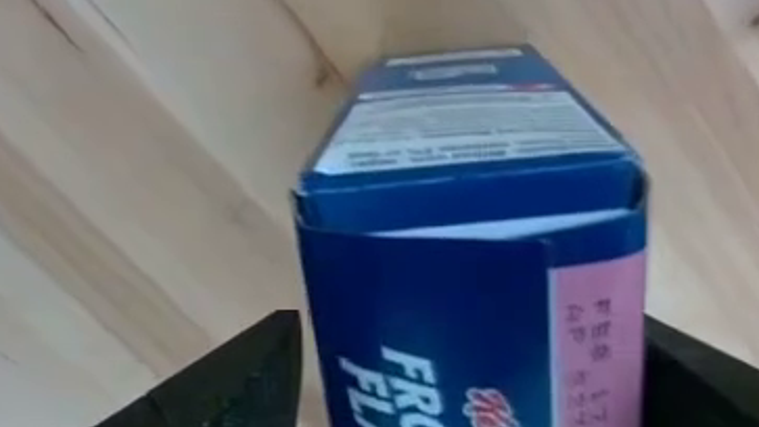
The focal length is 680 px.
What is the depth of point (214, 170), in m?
0.20
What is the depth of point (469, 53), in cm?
18.1
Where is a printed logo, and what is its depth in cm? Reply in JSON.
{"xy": [486, 409], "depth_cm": 8.4}
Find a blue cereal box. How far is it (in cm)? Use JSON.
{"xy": [473, 191], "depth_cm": 7.7}
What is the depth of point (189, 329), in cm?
22.3
